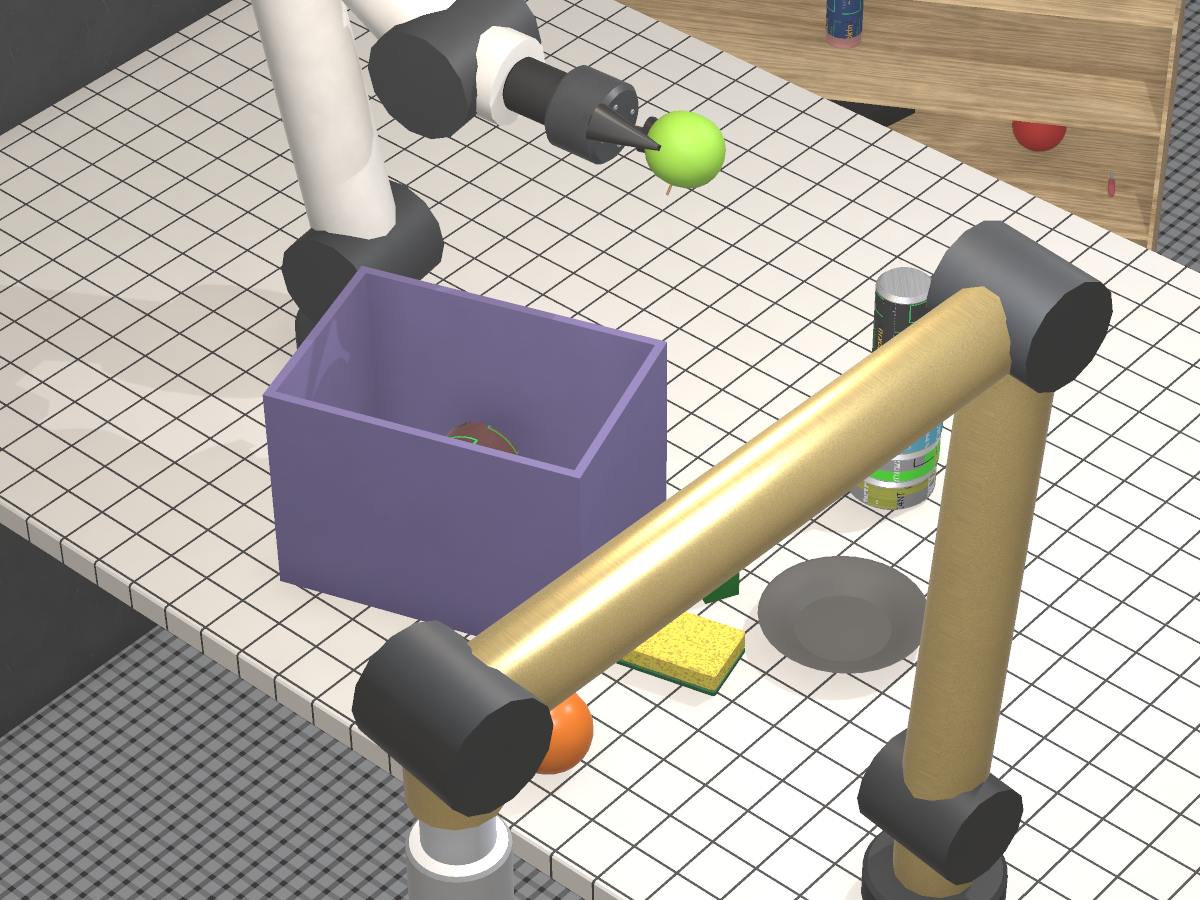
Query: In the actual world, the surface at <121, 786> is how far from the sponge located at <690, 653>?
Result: 4.1 feet
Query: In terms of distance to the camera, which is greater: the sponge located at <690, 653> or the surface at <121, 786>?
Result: the surface at <121, 786>
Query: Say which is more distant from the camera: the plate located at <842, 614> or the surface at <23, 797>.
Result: the surface at <23, 797>
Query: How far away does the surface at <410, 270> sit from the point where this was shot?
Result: 10.8 feet
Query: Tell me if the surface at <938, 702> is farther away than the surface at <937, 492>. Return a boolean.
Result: false
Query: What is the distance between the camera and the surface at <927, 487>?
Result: 10.5 feet
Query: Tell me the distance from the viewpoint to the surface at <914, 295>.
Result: 10.0 feet
